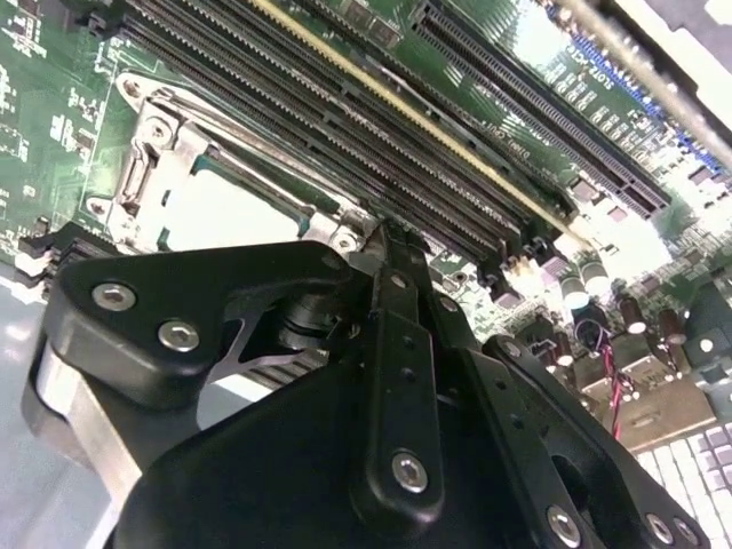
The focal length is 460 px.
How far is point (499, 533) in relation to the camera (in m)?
0.07

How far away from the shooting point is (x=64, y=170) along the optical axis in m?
0.16

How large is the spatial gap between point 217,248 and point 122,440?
0.142 ft

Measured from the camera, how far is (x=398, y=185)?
147 mm

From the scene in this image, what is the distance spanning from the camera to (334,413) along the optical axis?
74mm

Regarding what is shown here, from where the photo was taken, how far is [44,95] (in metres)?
0.14

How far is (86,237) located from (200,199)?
6.3cm

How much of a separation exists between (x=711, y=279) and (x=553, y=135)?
8.6 centimetres

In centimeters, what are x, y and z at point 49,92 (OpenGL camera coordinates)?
(-10.0, 5.8, -14.3)

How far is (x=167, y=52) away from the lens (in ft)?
0.42

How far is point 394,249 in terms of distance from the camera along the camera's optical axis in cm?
13.9

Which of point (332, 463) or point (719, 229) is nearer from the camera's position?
point (332, 463)

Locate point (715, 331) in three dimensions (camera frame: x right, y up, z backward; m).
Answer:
(0.122, -0.020, -0.156)

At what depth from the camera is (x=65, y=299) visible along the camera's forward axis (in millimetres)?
66

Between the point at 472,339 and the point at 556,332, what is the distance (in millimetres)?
84

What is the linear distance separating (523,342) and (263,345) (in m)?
0.12

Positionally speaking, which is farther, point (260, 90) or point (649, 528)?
point (260, 90)

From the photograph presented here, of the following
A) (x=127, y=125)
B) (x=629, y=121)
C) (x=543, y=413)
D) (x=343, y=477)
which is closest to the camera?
(x=343, y=477)

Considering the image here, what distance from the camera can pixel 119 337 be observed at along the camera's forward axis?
65 mm

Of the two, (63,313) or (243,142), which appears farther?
(243,142)

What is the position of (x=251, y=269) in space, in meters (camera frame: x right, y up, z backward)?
(-0.023, 0.001, -0.094)

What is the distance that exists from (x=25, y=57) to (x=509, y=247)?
0.531 feet

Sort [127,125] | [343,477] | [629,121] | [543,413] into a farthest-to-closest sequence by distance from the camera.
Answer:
[127,125], [629,121], [543,413], [343,477]
